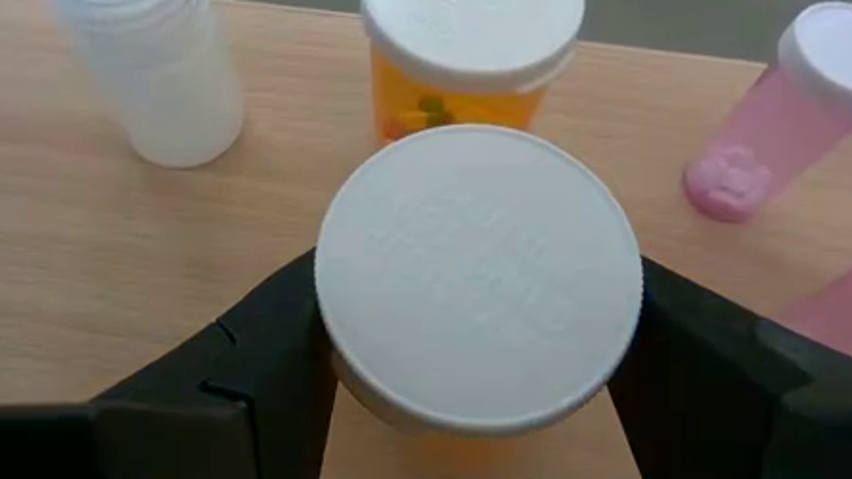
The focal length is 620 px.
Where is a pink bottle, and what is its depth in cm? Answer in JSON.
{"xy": [839, 79], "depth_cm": 12.4}
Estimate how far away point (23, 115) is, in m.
0.179
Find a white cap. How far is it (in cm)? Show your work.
Location: (477, 259)
Endpoints: (316, 279), (640, 279)
Span in pixels = 640 - 316 = 324 px
Physical span ≈ 4.4 cm
Distance = focal length × physical span / span in pixels = 620 × 4.4 / 324 = 8.4 cm
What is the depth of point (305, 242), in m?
0.164
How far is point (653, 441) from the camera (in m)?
0.083
